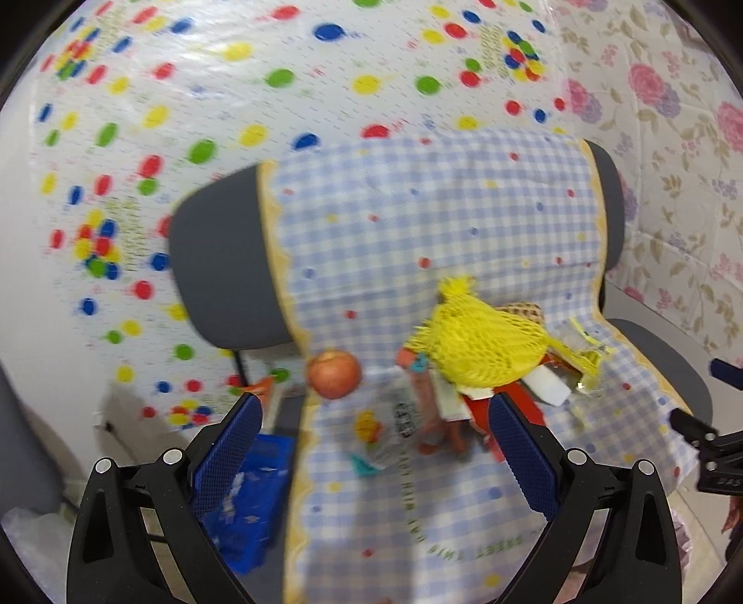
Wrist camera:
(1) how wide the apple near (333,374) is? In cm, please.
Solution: 8.2
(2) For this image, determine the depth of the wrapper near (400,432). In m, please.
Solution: 0.286
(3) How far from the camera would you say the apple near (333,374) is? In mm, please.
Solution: 401
